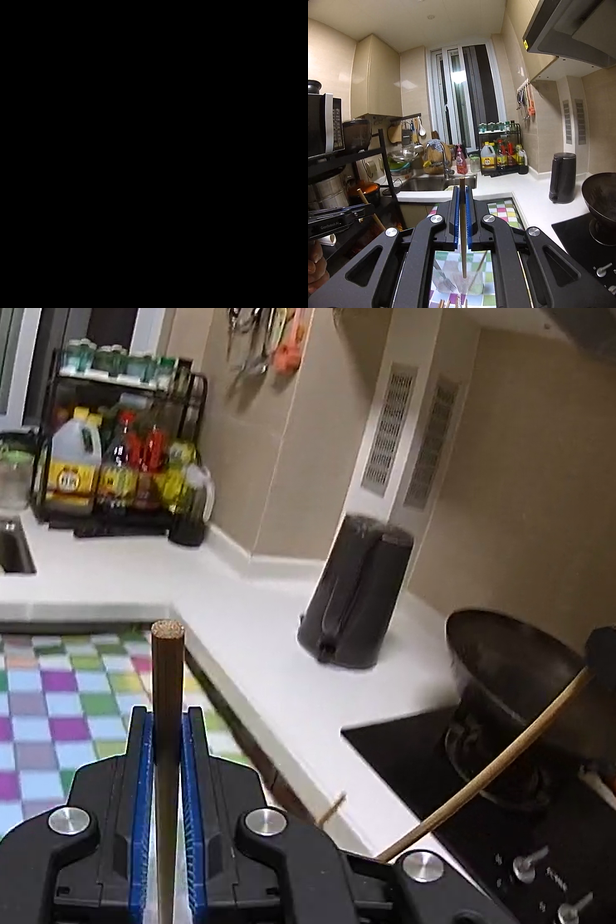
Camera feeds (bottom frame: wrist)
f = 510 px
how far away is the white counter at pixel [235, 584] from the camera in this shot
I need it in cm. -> 110.4
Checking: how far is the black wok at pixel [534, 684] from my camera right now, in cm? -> 80.7
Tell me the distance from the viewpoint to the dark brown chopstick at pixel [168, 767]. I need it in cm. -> 11.6
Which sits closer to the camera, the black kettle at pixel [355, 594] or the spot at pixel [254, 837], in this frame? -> spot at pixel [254, 837]
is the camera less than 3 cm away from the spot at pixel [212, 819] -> no
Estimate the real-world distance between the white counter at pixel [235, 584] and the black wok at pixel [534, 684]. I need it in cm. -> 65.2
